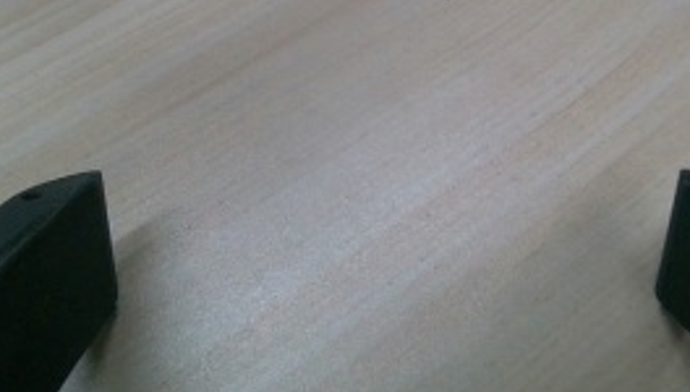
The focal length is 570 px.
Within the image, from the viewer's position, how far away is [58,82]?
0.380 ft

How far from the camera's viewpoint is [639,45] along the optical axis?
123mm

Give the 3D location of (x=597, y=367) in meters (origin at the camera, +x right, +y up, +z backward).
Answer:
(0.042, -0.028, -0.098)

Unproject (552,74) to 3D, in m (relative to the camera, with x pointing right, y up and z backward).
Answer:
(0.044, 0.026, -0.119)

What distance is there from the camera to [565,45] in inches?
4.82

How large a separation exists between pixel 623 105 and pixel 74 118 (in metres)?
0.11

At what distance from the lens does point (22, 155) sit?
109 mm

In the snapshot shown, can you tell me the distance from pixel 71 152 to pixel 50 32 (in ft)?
0.10

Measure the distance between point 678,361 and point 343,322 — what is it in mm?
57

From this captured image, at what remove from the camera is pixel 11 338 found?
2.47 inches

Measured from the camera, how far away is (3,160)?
0.357ft

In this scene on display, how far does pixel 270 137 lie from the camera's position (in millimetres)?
112

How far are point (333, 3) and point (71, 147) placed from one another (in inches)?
2.49

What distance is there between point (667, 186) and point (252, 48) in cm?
8.8

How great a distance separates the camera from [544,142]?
113mm

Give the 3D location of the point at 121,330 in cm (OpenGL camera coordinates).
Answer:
(-3.8, -2.3, -9.8)

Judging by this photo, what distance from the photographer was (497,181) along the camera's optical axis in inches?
4.33
